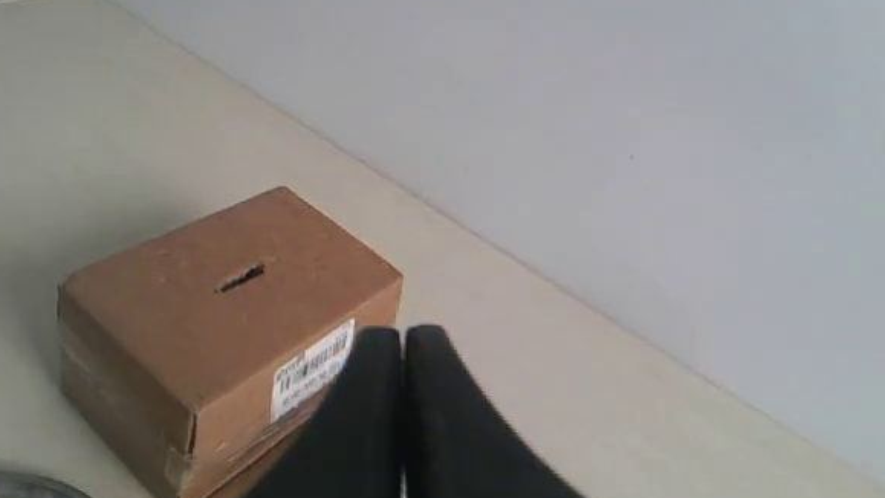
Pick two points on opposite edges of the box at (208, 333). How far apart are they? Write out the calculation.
Real span ≈ 21.7 cm
Edges: (103, 439), (327, 215)
Span in pixels = sqrt((327 - 103)^2 + (439 - 215)^2) = 317 px
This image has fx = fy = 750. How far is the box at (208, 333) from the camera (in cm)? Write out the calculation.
Depth = focal length * real span / span in pixels = 750 * 21.7 / 317 = 51.3 cm
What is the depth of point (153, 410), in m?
0.443
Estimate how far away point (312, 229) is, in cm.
57.5
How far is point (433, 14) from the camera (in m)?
0.744
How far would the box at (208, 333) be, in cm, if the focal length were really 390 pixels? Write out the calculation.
Depth = focal length * real span / span in pixels = 390 * 21.7 / 317 = 26.7 cm
